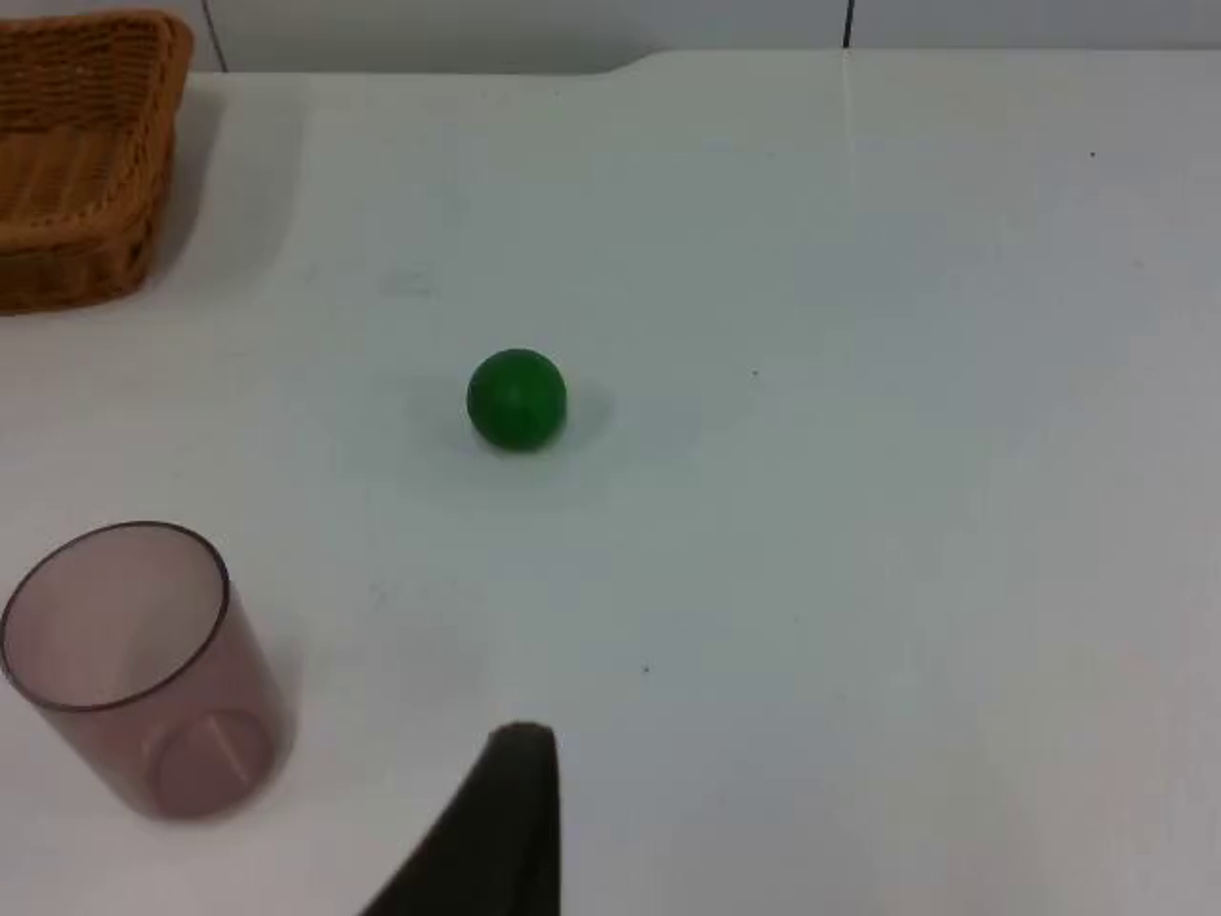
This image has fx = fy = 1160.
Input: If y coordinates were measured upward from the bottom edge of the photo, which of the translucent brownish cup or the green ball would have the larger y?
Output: The green ball
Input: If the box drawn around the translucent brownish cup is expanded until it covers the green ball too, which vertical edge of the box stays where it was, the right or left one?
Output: Left
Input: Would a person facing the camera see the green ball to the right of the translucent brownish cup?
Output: No
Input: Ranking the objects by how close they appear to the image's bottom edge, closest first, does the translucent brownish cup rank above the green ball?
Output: Yes
